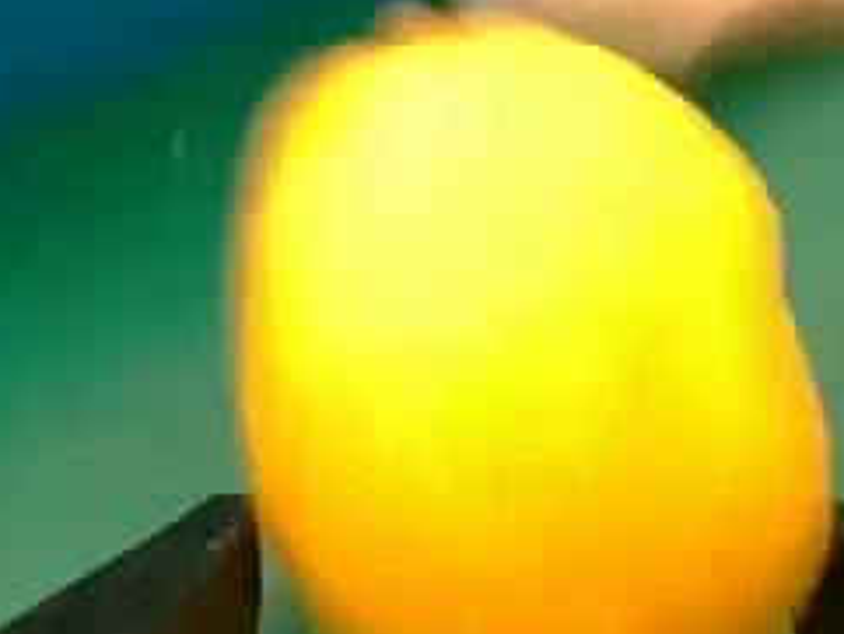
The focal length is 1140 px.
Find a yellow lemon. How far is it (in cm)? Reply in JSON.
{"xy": [534, 394], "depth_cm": 8.3}
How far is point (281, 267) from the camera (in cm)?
9.4
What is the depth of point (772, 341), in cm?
8.9
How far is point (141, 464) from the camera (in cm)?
13.5
